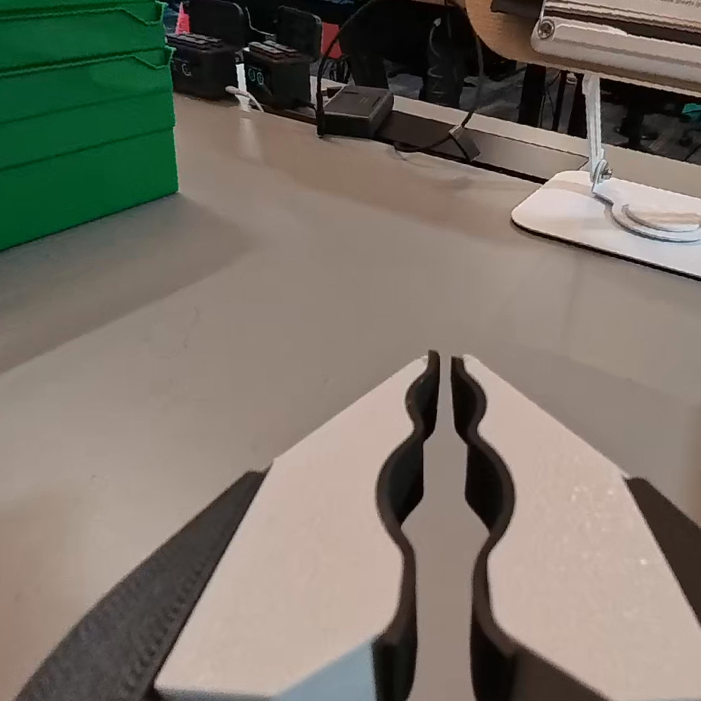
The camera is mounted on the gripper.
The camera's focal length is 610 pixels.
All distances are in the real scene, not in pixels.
The segment joining pixel (572, 461) and pixel (334, 361) has a length of 0.254 m.
The direct distance between pixel (296, 458) and pixel (643, 316) works out to 0.346 m.
In camera coordinates, pixel (188, 448) has a depth of 0.287 m.
Pixel (334, 361) sits 0.342 m from the camera.
In camera coordinates, pixel (296, 458) has a depth of 0.100 m.
Of pixel (212, 520) and pixel (1, 590), the more remote from the camera is pixel (1, 590).
Pixel (572, 461) sits 0.091 m from the camera.
